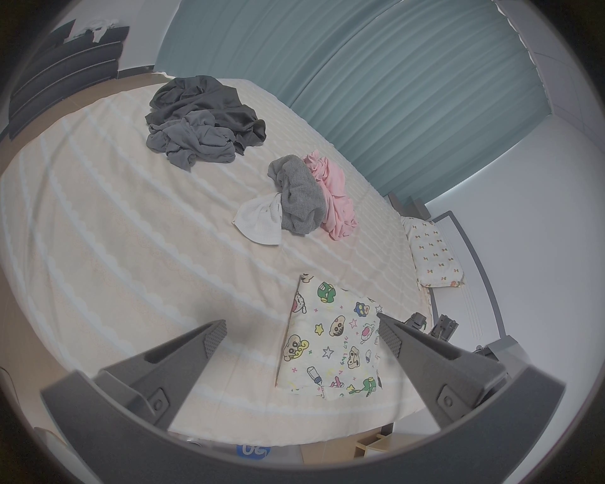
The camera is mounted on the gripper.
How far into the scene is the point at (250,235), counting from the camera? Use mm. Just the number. 311
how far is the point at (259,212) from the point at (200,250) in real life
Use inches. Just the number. 5.7
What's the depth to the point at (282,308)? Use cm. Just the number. 29.5
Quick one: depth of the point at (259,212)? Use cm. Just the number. 33.9
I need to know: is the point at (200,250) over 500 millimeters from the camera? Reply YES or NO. NO
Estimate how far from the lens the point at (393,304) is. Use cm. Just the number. 57.0
